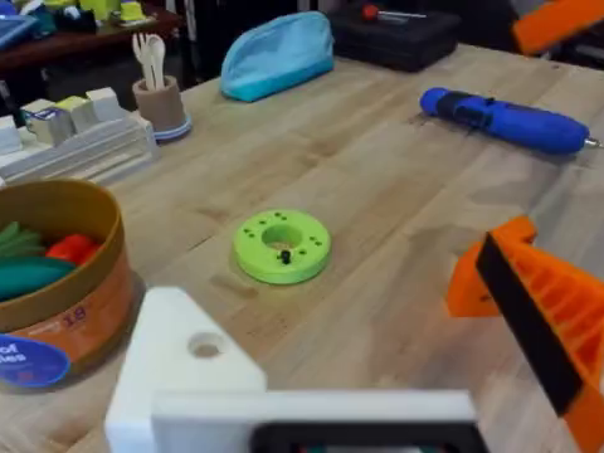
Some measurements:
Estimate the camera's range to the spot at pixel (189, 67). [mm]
Around 2832 millimeters
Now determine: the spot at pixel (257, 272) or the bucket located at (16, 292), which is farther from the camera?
The spot at pixel (257, 272)
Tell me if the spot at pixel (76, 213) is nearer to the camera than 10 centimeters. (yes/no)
No
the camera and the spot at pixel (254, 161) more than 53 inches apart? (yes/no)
No
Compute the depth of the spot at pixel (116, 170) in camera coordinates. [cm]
Around 52.7 centimeters
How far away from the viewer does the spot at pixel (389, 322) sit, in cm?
Around 37.1 centimeters
